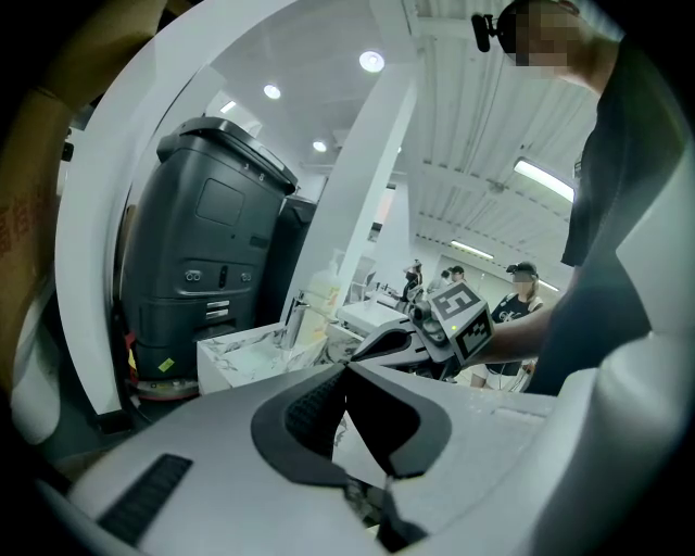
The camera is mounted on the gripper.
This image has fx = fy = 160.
Check: the marbled sink at (234, 352) nearer than 600 millimetres to camera? Return JSON.
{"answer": true}
How far is the marbled sink at (234, 352) away from the spot at (244, 270) (mm)? Return JSON.
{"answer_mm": 405}
Checking: how far is the spot at (437, 250) from the spot at (199, 238) (mm)? Return JSON.
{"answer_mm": 5548}
please estimate depth for the spot at (431, 141)
(Unit: mm) Return JSON.
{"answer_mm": 1615}
